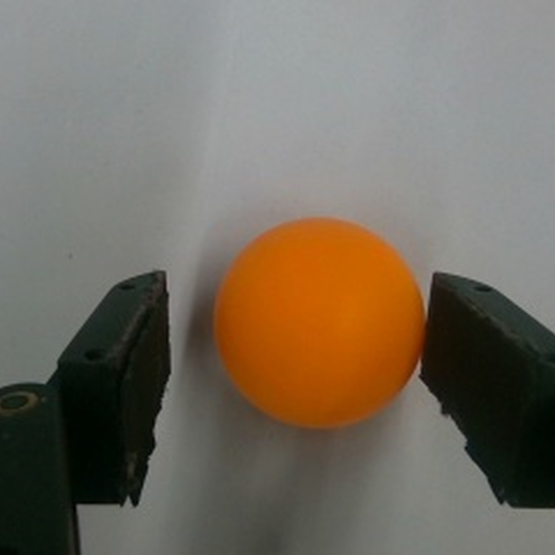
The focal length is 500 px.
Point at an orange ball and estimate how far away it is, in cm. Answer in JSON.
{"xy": [320, 304], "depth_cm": 9.2}
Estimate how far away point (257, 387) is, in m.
0.097
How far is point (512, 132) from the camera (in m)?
0.126
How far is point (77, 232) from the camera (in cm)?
13.2
